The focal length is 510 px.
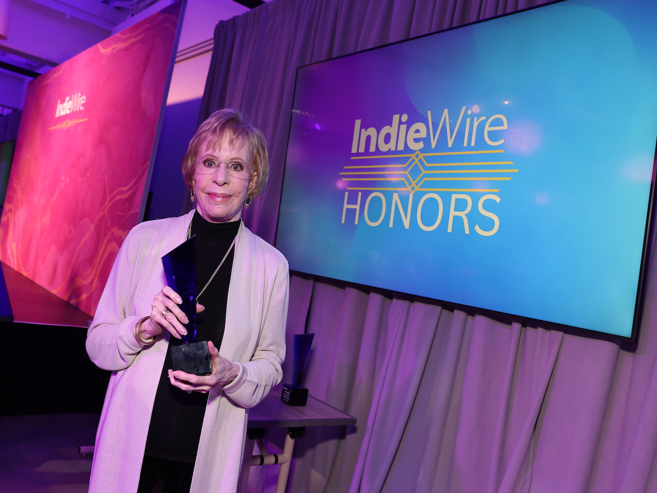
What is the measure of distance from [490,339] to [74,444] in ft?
9.10

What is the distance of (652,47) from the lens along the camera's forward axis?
1.68m

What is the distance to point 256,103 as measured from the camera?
3.58m

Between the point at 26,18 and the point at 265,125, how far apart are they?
15.7ft

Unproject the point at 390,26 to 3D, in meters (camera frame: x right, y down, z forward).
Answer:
(0.33, -1.18, 2.77)

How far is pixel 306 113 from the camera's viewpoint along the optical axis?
298 centimetres

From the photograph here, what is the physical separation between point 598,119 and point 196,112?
3.74 meters

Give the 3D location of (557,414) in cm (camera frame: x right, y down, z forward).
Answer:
(80, 58, 179)

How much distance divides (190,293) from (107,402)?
453 mm

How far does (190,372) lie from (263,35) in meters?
3.13

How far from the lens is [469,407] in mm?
2052

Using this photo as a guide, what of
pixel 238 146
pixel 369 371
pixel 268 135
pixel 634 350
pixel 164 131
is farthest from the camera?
pixel 164 131

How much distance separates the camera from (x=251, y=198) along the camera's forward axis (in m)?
1.48

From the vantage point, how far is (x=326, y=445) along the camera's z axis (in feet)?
8.61

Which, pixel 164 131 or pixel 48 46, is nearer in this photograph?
pixel 164 131

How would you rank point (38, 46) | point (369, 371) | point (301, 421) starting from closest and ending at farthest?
point (301, 421) → point (369, 371) → point (38, 46)

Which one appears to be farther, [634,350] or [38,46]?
[38,46]

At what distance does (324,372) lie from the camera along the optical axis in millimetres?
2750

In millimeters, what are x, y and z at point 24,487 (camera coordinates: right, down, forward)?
(-1593, 1261, 2689)

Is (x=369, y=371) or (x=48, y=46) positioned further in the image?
(x=48, y=46)

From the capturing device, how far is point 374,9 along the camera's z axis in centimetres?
284

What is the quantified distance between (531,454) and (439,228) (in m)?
0.92

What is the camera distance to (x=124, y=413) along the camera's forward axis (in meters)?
1.23
